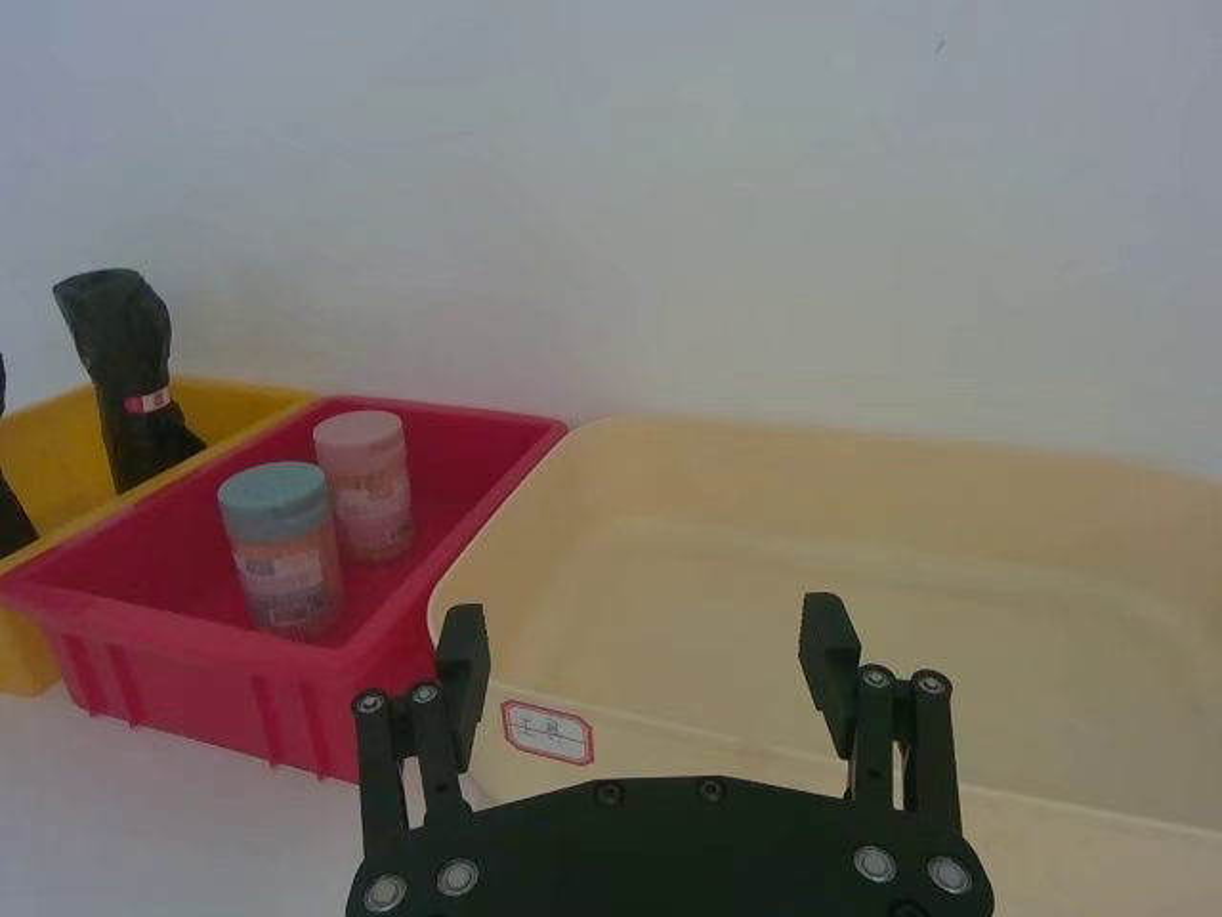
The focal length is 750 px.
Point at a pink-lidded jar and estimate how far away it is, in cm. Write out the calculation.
Position in the image: (358, 444)
Opposite edges: (354, 411), (379, 558)
Size in pixels = sqrt((379 - 354)**2 + (558 - 411)**2) = 149 px
True size ~ 8.8 cm
Distance from the camera = focal length * true size / size in pixels = 750 * 8.8 / 149 = 44.3 cm
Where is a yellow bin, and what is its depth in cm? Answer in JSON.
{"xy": [52, 453], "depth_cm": 50.3}
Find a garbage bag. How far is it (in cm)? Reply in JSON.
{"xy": [117, 316], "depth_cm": 42.1}
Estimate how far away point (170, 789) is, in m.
0.305
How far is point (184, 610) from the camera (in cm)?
39.7
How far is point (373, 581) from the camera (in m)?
0.431
